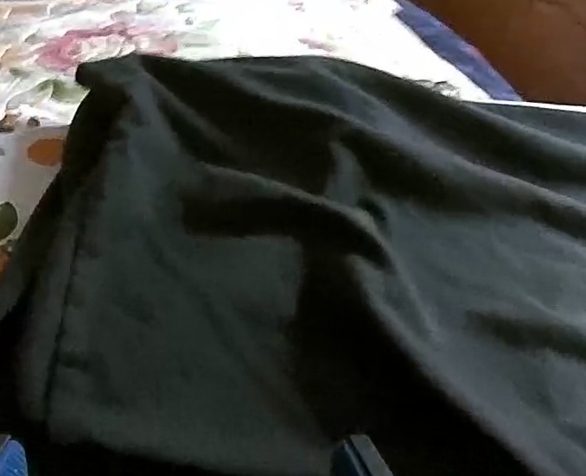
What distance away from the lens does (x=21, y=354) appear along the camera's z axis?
0.411 feet

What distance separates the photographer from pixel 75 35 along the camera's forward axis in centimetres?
85.1

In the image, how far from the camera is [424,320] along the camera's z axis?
0.160 meters

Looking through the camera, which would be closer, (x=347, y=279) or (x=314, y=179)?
(x=347, y=279)

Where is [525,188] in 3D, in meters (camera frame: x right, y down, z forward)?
(0.104, -0.024, 0.223)

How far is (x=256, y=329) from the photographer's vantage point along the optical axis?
0.153m

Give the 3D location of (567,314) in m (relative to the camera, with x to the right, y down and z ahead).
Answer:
(0.102, 0.024, 0.179)

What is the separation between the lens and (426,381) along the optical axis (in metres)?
0.142

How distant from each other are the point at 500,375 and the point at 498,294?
35 millimetres

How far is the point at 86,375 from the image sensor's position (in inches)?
4.90

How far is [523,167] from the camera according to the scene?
248 mm

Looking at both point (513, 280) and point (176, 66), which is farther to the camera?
point (176, 66)

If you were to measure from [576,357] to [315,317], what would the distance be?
3.74 inches

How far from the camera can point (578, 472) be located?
0.423 ft

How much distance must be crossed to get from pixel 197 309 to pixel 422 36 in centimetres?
107.5

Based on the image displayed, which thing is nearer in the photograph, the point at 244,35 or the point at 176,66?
the point at 176,66

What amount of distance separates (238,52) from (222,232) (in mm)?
755
